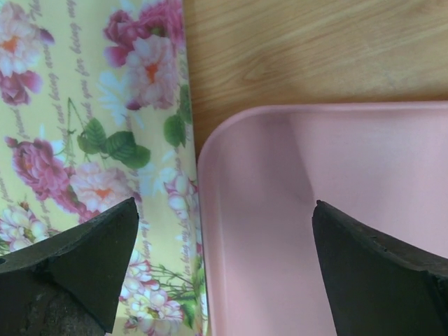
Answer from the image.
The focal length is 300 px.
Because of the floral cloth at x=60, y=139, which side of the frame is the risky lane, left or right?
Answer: left
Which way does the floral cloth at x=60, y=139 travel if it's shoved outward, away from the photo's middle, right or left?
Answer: left
